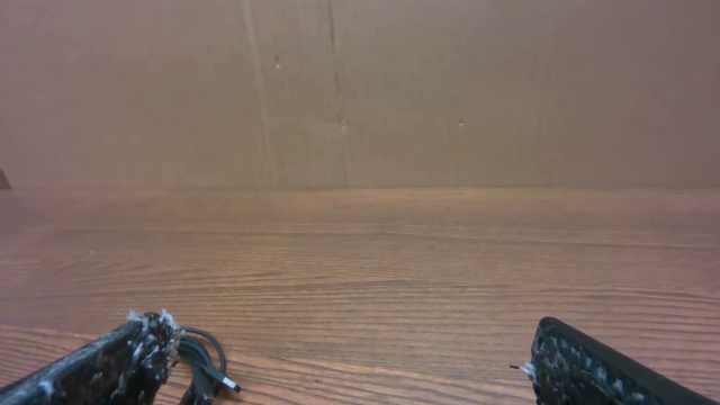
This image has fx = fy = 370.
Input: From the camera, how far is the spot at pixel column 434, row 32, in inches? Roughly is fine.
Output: 21 inches
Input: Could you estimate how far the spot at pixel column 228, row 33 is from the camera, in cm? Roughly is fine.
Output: 59 centimeters
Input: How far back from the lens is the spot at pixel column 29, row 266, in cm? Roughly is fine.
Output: 52 centimeters
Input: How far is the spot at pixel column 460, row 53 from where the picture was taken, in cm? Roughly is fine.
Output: 53 centimeters
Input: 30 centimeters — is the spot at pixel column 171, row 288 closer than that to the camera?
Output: no
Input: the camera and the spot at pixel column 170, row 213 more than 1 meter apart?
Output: no
